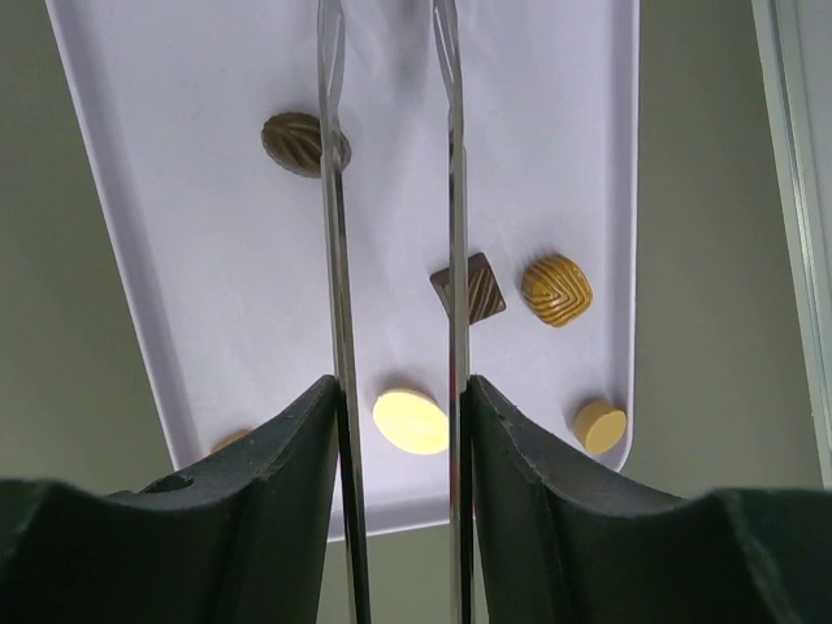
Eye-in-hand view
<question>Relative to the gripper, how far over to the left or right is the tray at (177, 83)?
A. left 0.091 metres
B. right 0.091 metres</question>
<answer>A</answer>
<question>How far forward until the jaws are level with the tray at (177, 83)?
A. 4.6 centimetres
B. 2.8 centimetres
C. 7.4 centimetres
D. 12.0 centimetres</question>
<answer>D</answer>
